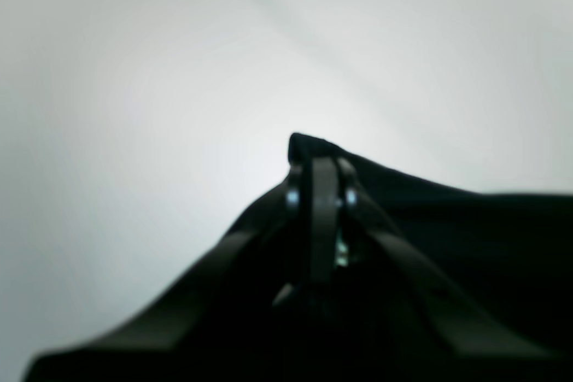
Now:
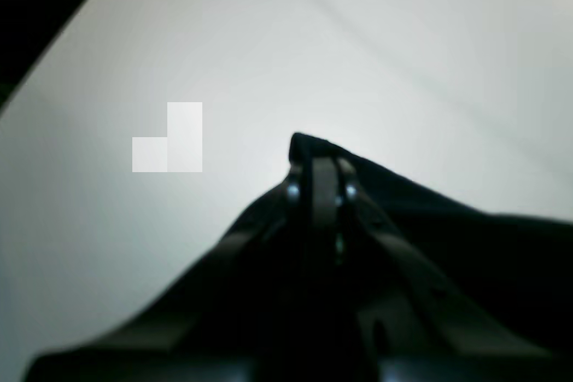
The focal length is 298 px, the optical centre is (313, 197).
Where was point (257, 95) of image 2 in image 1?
[173, 169]
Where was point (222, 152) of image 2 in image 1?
[118, 280]
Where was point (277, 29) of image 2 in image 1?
[202, 45]
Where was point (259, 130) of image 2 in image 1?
[178, 236]
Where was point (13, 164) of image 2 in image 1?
out of view
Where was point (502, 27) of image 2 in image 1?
[533, 33]
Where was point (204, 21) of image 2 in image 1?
[85, 32]
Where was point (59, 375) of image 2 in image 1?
on the gripper
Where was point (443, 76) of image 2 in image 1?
[453, 122]
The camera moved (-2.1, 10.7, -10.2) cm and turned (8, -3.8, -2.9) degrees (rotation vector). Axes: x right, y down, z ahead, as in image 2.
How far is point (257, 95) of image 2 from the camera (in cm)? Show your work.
In image 1: (173, 169)
Lens distortion: small
Corrected for the turn = (173, 169) rotated by (-8, 3.8, 2.9) degrees = (198, 205)
Parallax in y = 205 - 95 = 110 px
Pixels from centre = 205 - 197 = 8 px
Depth = (focal length · move down - pixels from centre · move ahead) / parallax = (298 · 10.7 - 8 · (-10.2)) / 110 = (3188.6 - (-81.6)) / 110 = 3270.2 / 110 = 29.7 cm
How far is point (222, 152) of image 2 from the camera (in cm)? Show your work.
In image 1: (118, 280)
Lens distortion: small
Corrected for the turn = (118, 280) rotated by (-8, 3.8, 2.9) degrees = (132, 313)
Parallax in y = 313 - 152 = 161 px
Pixels from centre = 313 - 197 = 116 px
Depth = (focal length · move down - pixels from centre · move ahead) / parallax = (298 · 10.7 - 116 · (-10.2)) / 161 = (3188.6 - (-1183.2)) / 161 = 4371.8 / 161 = 27.2 cm
